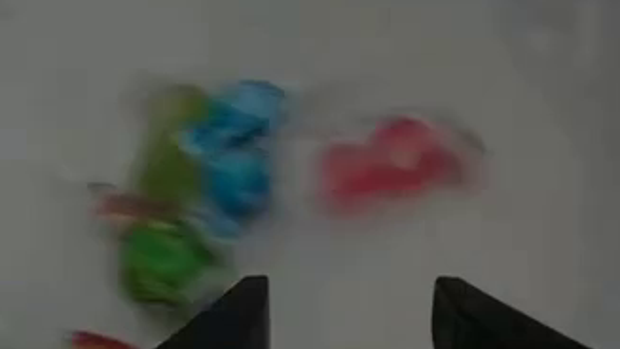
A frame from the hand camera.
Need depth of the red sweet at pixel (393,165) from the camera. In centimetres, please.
20.3 centimetres.
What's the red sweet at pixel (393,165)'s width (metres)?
0.026 metres.
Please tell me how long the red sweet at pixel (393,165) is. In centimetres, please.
4.6 centimetres.
